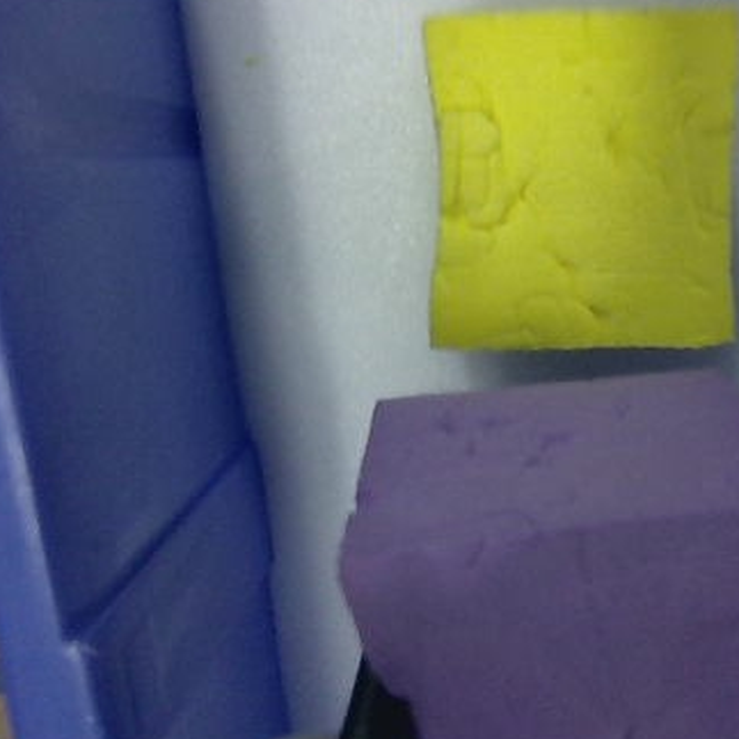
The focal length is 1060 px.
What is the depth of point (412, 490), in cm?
13.6
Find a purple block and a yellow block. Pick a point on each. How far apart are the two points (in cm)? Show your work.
Purple block: at (586, 607), depth ≈ 12.5 cm
Yellow block: at (582, 175), depth ≈ 20.1 cm
Difference in the image plane ≈ 6.0 cm
Depth difference = 20.1 − 12.5 = 7.6 cm
Straight-line distance = √(difference in the image plane² + depth difference²) = √(6.0² + 7.6²) = 9.7 cm
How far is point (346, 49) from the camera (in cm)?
24.8
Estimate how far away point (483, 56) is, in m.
0.20
